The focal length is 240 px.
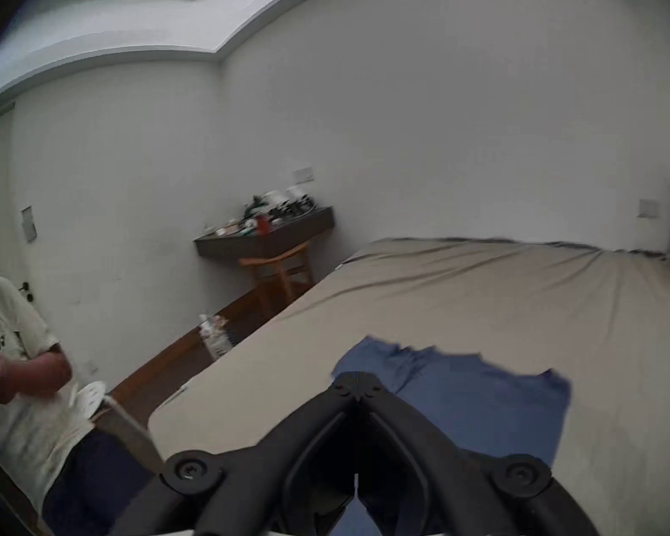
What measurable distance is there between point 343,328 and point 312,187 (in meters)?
1.18

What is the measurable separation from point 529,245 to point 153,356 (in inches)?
103.06

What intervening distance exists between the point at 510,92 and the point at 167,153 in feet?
7.51

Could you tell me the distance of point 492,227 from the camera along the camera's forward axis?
109.4cm

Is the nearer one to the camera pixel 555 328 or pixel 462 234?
pixel 555 328

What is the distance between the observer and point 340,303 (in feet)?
2.89

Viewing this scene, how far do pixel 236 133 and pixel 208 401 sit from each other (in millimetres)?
2074

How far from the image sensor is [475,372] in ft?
1.50

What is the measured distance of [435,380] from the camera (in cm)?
47.4

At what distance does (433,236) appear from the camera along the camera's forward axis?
4.298ft

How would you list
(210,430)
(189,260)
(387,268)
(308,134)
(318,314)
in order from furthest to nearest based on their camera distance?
1. (189,260)
2. (308,134)
3. (387,268)
4. (318,314)
5. (210,430)

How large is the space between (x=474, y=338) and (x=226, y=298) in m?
1.94

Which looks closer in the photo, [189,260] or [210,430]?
[210,430]

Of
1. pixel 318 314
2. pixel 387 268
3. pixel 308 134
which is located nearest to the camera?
pixel 318 314

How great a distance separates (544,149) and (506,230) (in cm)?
48.8

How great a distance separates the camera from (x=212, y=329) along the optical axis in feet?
4.13

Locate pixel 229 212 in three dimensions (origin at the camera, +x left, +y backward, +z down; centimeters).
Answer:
(93.1, -196.6, -48.1)

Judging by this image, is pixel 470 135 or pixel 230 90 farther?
pixel 230 90

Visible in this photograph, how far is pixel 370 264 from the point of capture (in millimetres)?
1161

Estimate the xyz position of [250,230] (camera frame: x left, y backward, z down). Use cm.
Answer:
(48.3, -131.8, -21.2)

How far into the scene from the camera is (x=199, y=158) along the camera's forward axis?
1.70 metres

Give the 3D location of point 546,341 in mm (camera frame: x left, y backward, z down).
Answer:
(-552, -448, 196)

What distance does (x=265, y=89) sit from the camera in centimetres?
147.6
